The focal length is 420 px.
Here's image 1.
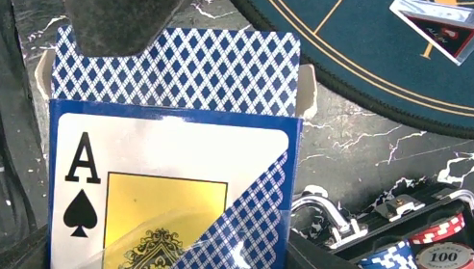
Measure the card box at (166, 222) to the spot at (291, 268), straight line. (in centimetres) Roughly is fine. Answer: About 3 cm.
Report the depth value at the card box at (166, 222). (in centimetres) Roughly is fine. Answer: About 11 cm.
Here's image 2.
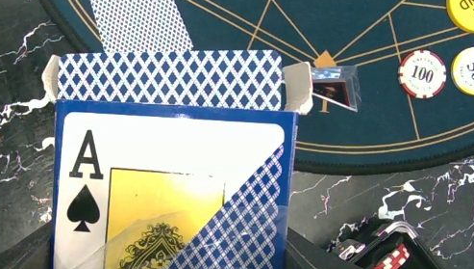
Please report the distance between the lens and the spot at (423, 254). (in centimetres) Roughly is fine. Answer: About 33 cm.
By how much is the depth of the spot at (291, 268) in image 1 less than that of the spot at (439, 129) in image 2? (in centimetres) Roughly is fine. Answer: 28 cm.
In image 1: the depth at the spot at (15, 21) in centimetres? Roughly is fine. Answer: About 28 cm.
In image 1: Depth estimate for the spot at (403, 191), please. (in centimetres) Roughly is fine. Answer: About 36 cm.
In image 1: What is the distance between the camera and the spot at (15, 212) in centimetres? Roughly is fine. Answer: About 30 cm.
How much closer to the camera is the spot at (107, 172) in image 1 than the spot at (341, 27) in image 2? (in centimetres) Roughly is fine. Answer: 27 cm.
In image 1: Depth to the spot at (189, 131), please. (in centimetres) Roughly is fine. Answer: About 11 cm.
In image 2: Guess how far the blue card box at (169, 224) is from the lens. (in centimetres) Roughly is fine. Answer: About 11 cm.
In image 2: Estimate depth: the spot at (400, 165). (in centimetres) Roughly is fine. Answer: About 37 cm.
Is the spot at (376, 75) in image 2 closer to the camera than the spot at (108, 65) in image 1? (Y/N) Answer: N.
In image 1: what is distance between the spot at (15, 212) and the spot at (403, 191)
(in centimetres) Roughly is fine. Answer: About 31 cm.
